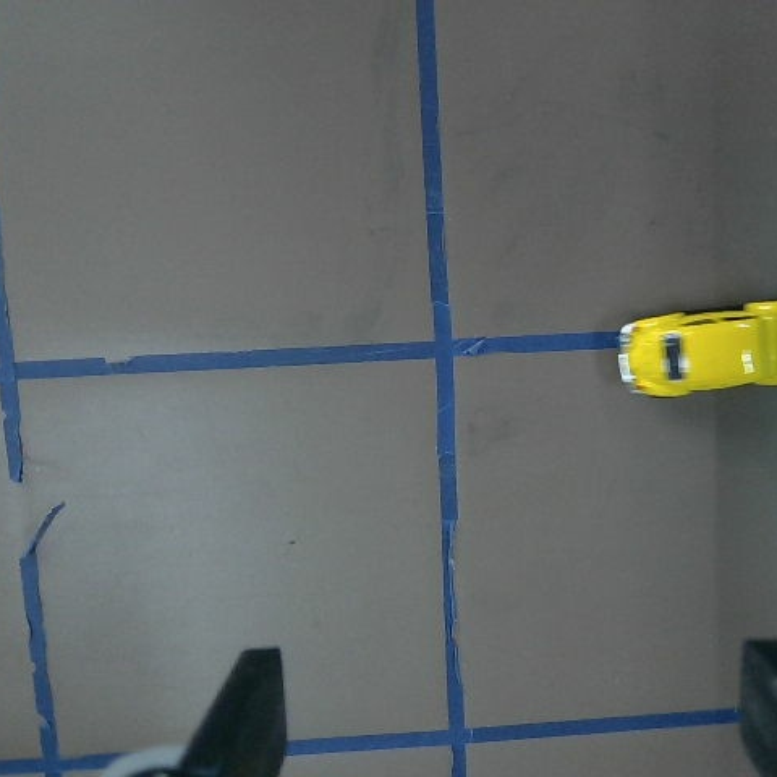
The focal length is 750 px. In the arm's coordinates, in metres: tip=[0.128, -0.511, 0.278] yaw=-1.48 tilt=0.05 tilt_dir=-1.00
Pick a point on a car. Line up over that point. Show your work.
Car: pixel (677, 355)
Spot straight below the gripper: (451, 455)
Offset right in the image ≈ 0.123 m
Offset up in the image ≈ 0.057 m
Image right, in the arm's axes = (cos(yaw), sin(yaw)) = (cos(-1.48), sin(-1.48)) = (0.091, -0.996)
Image up, in the arm's axes = (-sin(yaw), cos(yaw)) = (0.996, 0.091)
Move = offset right × image right + offset up × image up = 0.123 × (0.091, -0.996) + 0.057 × (0.996, 0.091) = (0.068, -0.117) m
Target = tip + move = (0.128, -0.511) + (0.068, -0.117) = (0.196, -0.628) m
Length of the move = √(0.068² + (-0.117)²) = 0.135 m
Lined up to begin with (within 0.02 m)? 0.135 ≥ 0.02, so no
